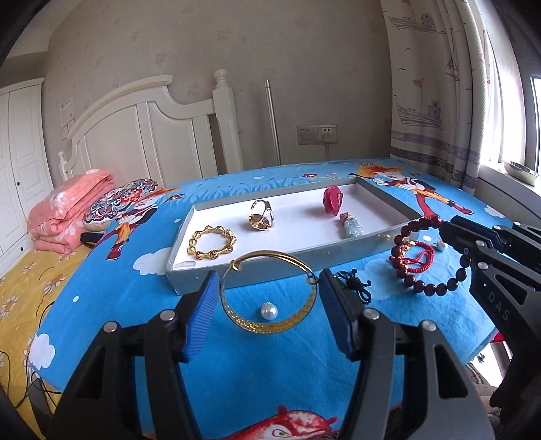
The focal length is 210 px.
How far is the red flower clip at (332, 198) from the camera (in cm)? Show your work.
Physical size ~ 4.3 cm
Endpoints: (327, 213), (337, 185)
Apparent size = sqrt((337 - 327)**2 + (213 - 185)**2) = 30 px
Distance = focal length * physical size / apparent size = 210 * 4.3 / 30 = 30.1 cm
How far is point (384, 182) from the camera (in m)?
0.407
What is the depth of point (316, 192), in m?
0.348
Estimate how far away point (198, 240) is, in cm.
27.8
